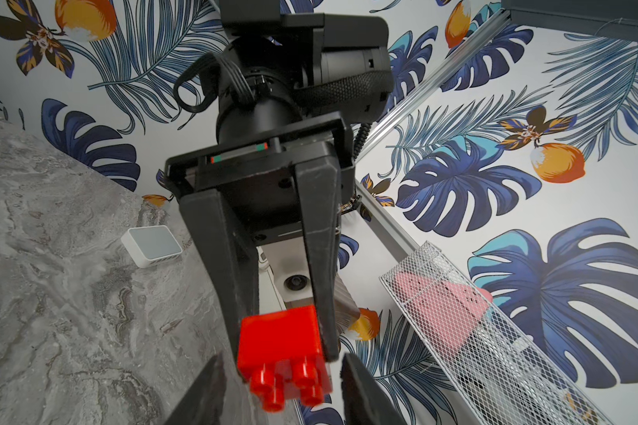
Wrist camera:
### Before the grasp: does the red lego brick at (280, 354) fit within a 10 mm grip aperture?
No.

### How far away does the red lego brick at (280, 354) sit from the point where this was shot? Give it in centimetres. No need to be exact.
9

